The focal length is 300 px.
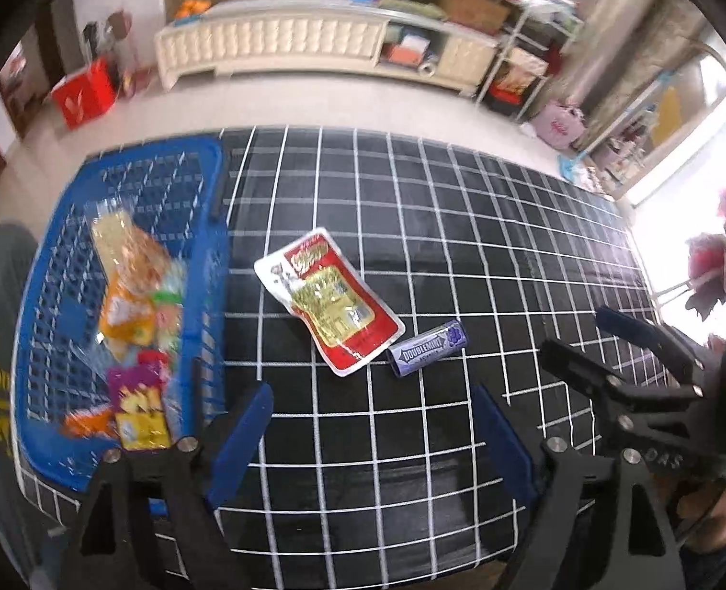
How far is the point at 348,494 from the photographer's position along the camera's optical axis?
217 mm

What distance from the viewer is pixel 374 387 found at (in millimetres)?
260

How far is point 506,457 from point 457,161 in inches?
16.88

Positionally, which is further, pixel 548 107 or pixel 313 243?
pixel 548 107

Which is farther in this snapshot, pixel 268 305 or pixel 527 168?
pixel 527 168

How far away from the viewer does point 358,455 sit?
9.18 inches

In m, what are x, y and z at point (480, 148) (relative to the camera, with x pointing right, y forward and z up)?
(0.524, 1.135, 0.665)

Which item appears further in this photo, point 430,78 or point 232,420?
point 430,78

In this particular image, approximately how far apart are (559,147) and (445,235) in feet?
5.44

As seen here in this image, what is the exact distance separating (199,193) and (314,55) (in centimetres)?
127.9

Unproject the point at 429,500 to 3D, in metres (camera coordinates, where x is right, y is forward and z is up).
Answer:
(0.062, 0.224, -0.194)

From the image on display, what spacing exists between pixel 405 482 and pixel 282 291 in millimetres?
214

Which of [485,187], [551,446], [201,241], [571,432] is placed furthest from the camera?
[485,187]

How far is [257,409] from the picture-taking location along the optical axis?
96mm

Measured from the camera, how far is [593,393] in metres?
0.10

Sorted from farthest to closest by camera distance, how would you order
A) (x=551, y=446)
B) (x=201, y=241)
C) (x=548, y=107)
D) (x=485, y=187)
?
1. (x=548, y=107)
2. (x=485, y=187)
3. (x=201, y=241)
4. (x=551, y=446)

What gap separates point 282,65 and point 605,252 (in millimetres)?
1513

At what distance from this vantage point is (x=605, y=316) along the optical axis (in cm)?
16.3

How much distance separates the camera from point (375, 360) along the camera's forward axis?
0.27 m

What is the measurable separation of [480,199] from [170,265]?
1.282ft

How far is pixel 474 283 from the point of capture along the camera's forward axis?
32.2 cm

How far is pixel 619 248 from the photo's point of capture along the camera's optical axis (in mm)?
428

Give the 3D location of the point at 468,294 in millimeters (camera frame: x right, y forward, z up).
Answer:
(118, 315, 1)
